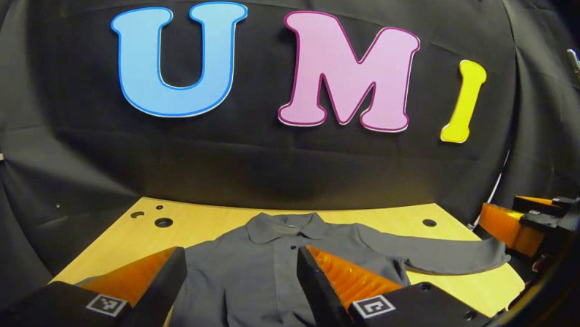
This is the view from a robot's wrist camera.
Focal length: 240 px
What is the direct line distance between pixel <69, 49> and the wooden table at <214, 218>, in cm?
Just about 70.5 centimetres.
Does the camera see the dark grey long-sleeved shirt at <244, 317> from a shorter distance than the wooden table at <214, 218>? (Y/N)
Y
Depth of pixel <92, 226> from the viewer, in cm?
About 56.3 centimetres from the camera.
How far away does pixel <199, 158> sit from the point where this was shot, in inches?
Looks like 22.6 inches.
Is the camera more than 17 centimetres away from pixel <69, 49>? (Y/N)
Y
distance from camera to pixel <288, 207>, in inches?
26.6 inches from the camera.
